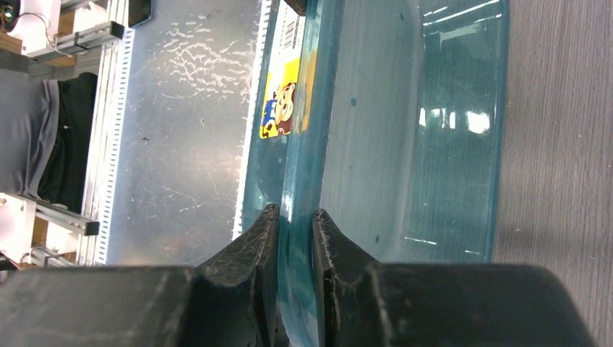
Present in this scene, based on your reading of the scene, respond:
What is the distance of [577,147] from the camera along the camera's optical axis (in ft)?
0.906

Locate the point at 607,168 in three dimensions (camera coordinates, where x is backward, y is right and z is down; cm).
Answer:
(-26.6, 26.2, -0.8)

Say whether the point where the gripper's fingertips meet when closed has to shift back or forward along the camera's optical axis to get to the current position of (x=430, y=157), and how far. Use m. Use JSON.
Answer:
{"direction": "forward", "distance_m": 0.188}

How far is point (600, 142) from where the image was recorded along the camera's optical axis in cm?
26.9

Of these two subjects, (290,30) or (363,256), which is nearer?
(363,256)

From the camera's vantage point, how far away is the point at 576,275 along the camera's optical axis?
27.1 cm

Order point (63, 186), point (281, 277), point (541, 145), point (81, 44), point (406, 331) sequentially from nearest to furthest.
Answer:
point (406, 331) → point (281, 277) → point (541, 145) → point (81, 44) → point (63, 186)

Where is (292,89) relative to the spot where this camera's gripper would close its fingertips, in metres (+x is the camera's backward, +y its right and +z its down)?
(-0.012, -0.002, -0.064)

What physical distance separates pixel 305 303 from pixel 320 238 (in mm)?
35

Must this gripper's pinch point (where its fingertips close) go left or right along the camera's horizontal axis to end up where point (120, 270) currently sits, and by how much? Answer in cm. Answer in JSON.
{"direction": "left", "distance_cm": 1.7}

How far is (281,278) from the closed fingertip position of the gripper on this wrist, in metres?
0.033

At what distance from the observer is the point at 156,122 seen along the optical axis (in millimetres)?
583

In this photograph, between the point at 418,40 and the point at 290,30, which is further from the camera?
the point at 418,40

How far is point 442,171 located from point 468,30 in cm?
15.1

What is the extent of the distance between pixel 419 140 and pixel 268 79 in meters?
0.220

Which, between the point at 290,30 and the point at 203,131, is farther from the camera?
the point at 203,131

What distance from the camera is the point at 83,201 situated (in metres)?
0.715

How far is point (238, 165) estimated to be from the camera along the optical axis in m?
0.472

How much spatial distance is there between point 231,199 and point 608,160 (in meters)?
0.428

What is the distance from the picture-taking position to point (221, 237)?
0.482 m

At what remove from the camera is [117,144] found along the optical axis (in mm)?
646

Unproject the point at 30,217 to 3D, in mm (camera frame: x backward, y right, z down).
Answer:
(-753, -663, 97)

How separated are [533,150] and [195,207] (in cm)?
46.0

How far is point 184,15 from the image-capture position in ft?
1.844

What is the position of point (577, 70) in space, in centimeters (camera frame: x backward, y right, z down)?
(-28.0, 24.9, -9.7)

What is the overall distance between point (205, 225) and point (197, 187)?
0.211 ft

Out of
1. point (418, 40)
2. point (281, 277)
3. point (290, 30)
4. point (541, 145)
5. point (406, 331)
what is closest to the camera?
point (406, 331)
